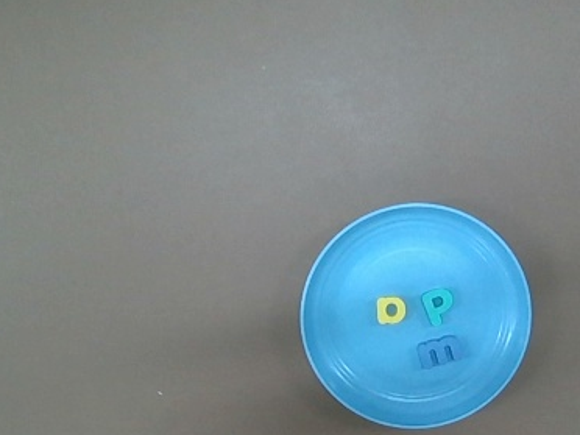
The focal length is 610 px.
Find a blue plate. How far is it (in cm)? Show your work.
Location: (415, 306)
Edges: (301, 316), (530, 316)
Size in pixels = 530 - 301 = 229 px
Physical size ≈ 19.6 cm
Depth = focal length · physical size / size in pixels = 610 · 19.6 / 229 = 52.2 cm
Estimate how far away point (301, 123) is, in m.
0.512
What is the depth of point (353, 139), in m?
0.514
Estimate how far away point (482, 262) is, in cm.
52.1
